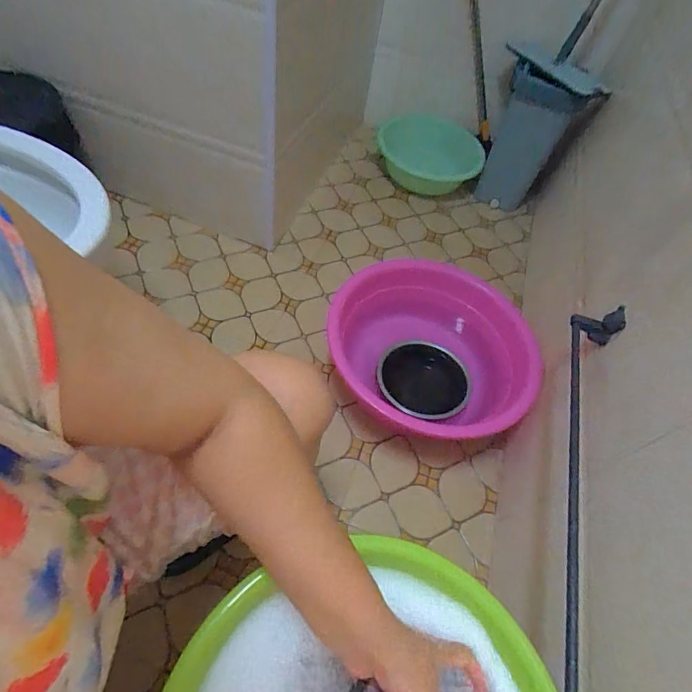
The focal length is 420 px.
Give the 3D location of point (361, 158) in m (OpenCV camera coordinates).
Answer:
(0.054, -0.652, 1.470)

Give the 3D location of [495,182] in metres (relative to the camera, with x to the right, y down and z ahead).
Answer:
(0.456, -0.498, 1.289)

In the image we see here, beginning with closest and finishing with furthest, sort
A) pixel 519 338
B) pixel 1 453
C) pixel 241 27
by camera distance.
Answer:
pixel 1 453, pixel 241 27, pixel 519 338

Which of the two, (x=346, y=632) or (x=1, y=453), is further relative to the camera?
(x=346, y=632)

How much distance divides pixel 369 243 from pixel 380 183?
10.13 inches

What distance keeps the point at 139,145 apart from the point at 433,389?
0.99 metres

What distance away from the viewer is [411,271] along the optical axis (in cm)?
99.0

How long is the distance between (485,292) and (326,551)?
829 millimetres

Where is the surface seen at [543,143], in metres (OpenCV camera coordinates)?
(0.540, -0.553, 1.153)

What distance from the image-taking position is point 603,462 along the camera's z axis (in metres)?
0.57

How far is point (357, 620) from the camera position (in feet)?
1.12

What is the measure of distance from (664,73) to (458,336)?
2.425ft

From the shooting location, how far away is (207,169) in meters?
1.10

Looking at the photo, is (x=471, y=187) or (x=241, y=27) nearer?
(x=241, y=27)

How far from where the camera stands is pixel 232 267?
112.3 cm

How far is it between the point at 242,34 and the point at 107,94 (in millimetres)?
463

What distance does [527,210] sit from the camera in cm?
131.4

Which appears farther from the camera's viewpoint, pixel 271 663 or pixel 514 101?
pixel 514 101

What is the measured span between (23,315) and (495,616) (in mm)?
458

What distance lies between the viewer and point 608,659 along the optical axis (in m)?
0.43

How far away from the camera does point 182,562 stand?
0.71 metres

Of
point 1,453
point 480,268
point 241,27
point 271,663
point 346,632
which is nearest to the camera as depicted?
point 1,453

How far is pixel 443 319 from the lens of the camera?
1.05 metres
